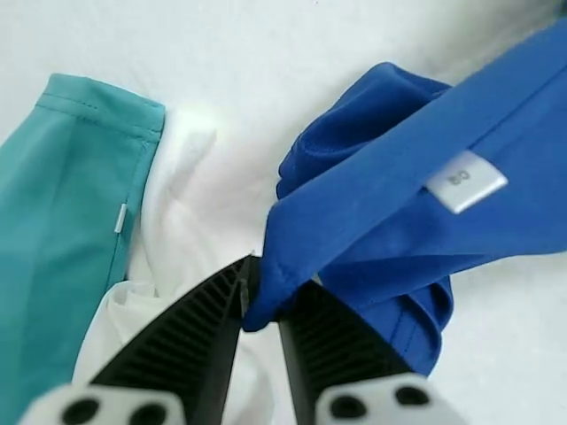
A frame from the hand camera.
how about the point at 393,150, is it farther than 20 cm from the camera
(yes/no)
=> No.
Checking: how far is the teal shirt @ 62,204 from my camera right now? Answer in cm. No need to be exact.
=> 18 cm.
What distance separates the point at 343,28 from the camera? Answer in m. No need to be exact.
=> 0.17 m.
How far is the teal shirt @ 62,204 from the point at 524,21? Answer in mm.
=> 204 mm.
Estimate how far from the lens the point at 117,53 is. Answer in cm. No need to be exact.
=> 19 cm.
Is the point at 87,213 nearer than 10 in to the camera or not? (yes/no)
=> Yes.
